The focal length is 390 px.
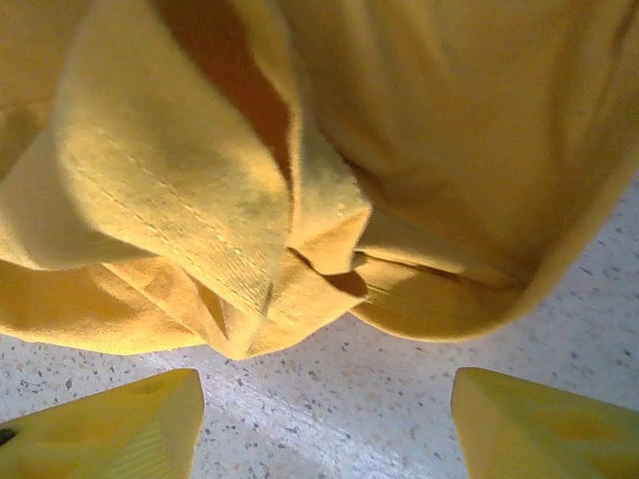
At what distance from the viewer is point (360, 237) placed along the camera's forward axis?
15.6 cm

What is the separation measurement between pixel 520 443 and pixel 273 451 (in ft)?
0.498

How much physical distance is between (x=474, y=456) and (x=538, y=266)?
0.105 m

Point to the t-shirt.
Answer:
(300, 230)

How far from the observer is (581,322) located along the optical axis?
0.555 feet

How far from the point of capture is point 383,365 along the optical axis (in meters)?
0.182

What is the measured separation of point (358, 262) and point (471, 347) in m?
0.067

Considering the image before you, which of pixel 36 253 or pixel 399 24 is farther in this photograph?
pixel 399 24

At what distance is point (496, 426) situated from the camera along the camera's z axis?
0.232 ft

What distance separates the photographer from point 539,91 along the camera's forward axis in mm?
175

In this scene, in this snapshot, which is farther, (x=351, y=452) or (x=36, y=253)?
(x=351, y=452)

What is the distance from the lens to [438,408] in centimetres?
17.6

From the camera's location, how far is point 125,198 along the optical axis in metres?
0.099

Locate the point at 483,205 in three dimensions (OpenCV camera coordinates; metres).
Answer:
(0.071, -0.017, 0.171)

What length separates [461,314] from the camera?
0.529 feet

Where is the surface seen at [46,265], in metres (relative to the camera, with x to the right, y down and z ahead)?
(-0.080, 0.007, 0.113)

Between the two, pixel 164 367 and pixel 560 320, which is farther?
pixel 164 367

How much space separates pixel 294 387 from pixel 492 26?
191mm
